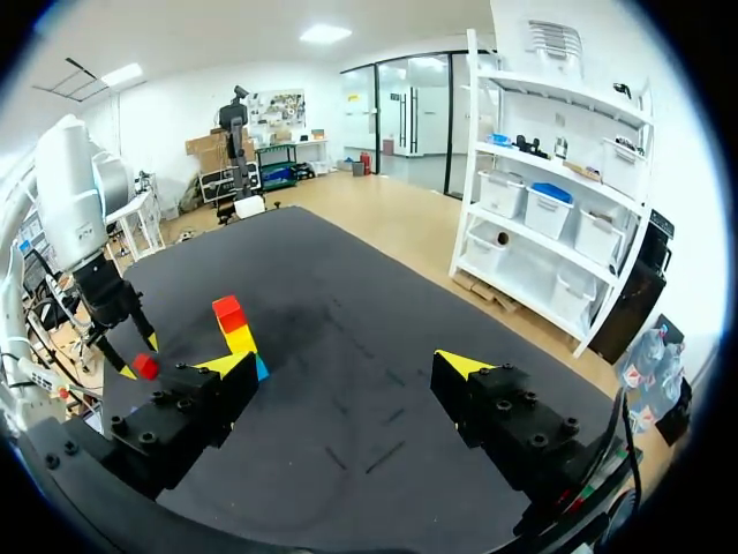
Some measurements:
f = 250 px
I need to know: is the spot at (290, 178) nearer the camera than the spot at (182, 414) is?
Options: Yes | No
No
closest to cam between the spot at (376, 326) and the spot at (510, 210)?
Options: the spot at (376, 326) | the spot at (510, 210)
the spot at (376, 326)
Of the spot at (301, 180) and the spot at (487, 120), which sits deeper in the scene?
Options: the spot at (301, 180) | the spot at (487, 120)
the spot at (301, 180)
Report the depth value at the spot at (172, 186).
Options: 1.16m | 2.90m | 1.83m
2.90m
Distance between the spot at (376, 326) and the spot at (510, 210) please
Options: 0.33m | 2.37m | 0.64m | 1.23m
1.23m
